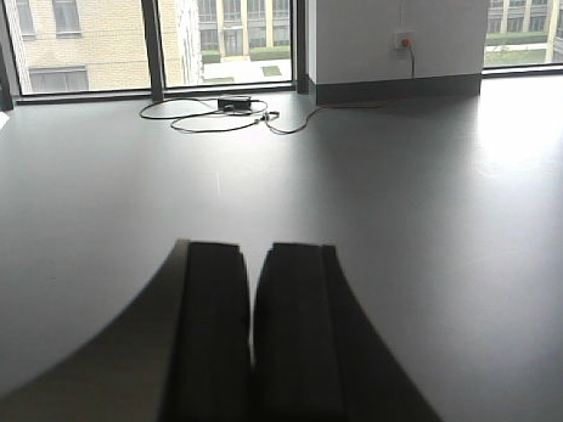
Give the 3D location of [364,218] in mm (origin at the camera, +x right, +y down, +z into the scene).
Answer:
(270, 22, 2010)

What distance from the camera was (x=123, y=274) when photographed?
1.747 metres

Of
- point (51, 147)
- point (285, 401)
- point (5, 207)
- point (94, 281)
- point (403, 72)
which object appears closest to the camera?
point (285, 401)

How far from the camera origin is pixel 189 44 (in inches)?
123.57

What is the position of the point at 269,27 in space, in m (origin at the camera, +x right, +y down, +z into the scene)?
(-0.061, -0.980, 3.150)

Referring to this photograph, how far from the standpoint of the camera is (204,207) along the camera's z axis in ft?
6.878

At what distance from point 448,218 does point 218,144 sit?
1049 millimetres

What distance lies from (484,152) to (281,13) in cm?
131.6

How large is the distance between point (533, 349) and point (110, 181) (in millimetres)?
1526

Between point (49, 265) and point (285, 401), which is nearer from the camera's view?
point (285, 401)

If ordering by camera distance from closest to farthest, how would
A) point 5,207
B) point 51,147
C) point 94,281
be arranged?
1. point 94,281
2. point 5,207
3. point 51,147

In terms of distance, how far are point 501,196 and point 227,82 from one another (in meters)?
1.659

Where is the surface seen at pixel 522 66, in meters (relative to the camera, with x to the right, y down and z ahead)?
(1.316, -0.799, 3.374)

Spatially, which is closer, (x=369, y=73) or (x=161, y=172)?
(x=161, y=172)

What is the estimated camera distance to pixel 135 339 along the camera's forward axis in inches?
3.50

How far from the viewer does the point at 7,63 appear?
3.008 m

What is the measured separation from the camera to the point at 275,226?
1.970m

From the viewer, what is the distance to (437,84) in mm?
3060

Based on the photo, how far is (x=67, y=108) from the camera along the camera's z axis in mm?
3046

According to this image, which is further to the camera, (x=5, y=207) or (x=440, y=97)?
(x=440, y=97)

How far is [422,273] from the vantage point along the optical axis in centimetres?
174.0

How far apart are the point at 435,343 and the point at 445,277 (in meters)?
0.276

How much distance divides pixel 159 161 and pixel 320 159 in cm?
65.6
